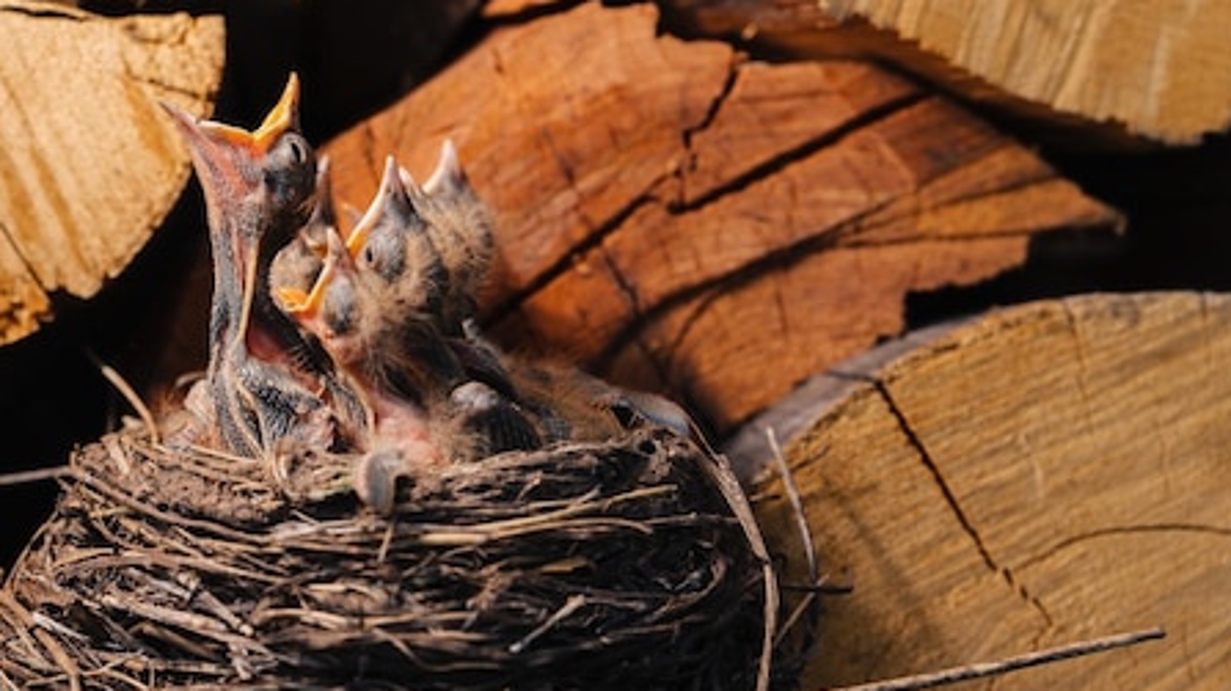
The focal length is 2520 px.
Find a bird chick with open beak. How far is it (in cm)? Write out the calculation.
Location: (243, 306)
Edges: (271, 458), (287, 81)
Span in the image = sqrt((287 - 271)^2 + (458 - 81)^2) = 377 px
True span ≈ 6.0 cm
Depth = focal length * true span / span in the image = 2520 * 6.0 / 377 = 40.1 cm
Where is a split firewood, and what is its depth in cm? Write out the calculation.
Location: (711, 199)
Edges: (326, 150), (1108, 227)
Span in the image = sqrt((1108 - 326)^2 + (227 - 150)^2) = 786 px
True span ≈ 13.7 cm
Depth = focal length * true span / span in the image = 2520 * 13.7 / 786 = 43.9 cm
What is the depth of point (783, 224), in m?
0.44
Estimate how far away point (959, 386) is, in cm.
42.5
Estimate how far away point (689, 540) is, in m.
0.37
